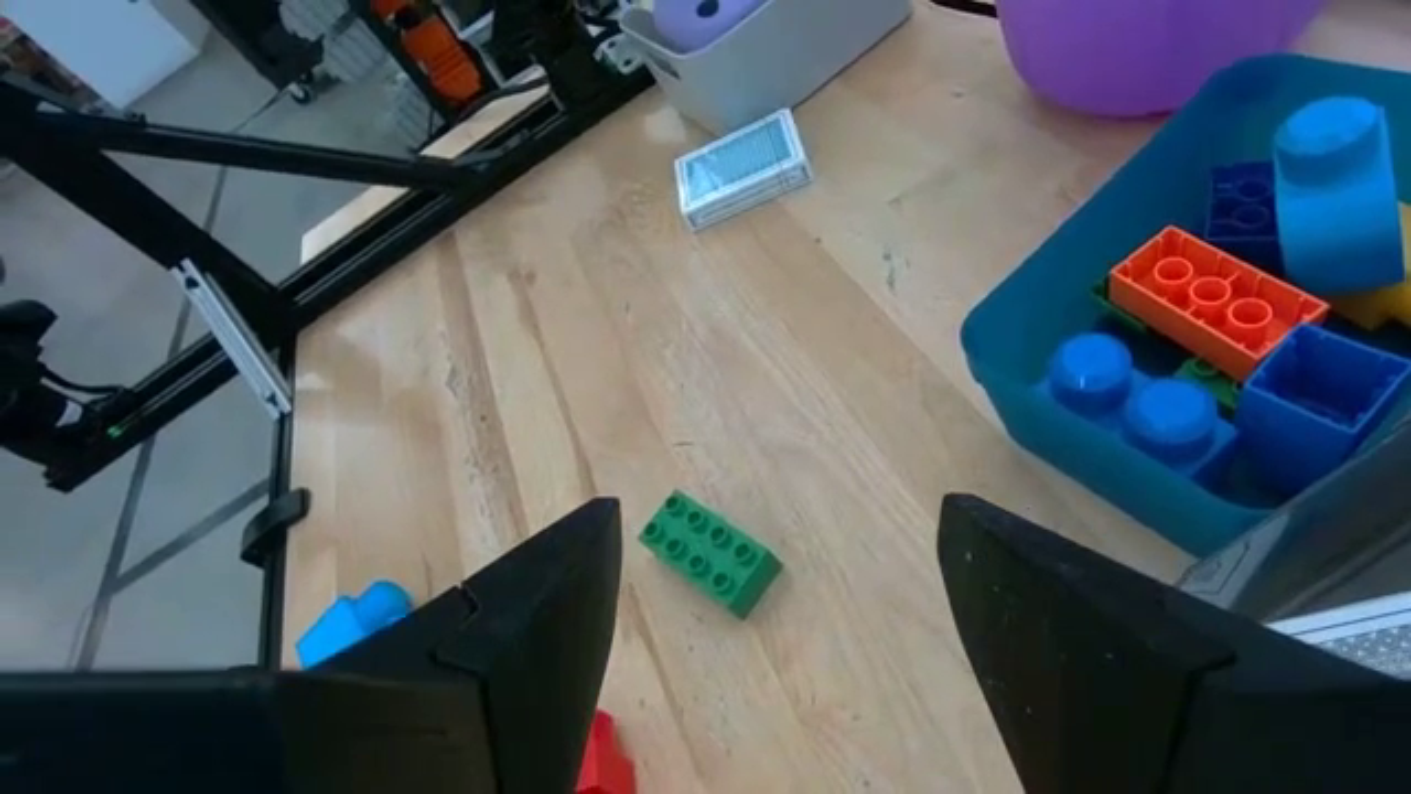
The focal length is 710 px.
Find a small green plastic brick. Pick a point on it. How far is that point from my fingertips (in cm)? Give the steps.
Where the fingertips would meet: at (778, 522), depth ≈ 10.9 cm
Small green plastic brick: at (733, 570), depth ≈ 31.7 cm
Forward = object depth − fingertip depth = 31.7 − 10.9 = 20.8 cm
Right of the fingertips ≈ 0.0 cm
Down from the fingertips ≈ 5.7 cm
Total distance = √(forward² + right² + down²) = √(20.8² + 0.0² + 5.7²) = 21.6 cm
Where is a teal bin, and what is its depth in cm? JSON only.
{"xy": [1037, 309], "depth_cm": 29.7}
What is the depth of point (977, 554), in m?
0.091
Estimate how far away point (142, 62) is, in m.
4.298
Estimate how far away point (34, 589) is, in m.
2.253
